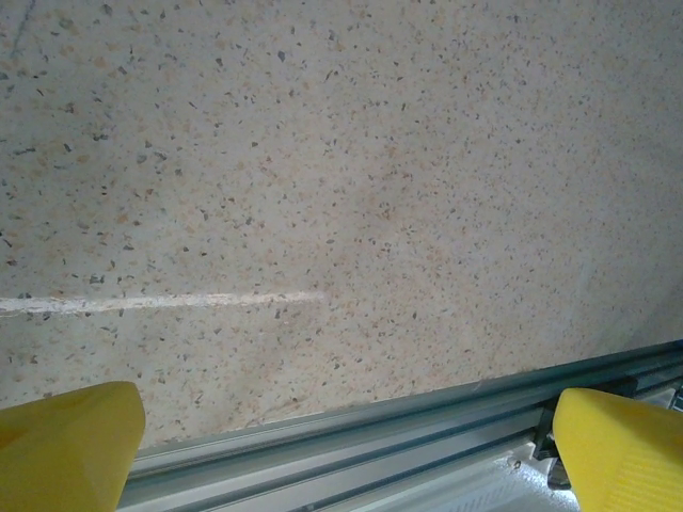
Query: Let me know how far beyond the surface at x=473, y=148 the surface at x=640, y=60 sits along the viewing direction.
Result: 70 mm
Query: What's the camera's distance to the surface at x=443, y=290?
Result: 285 mm
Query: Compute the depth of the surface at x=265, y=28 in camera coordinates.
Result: 174 mm
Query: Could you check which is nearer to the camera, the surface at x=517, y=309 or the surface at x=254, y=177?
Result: the surface at x=254, y=177
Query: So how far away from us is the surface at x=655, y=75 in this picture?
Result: 349 mm
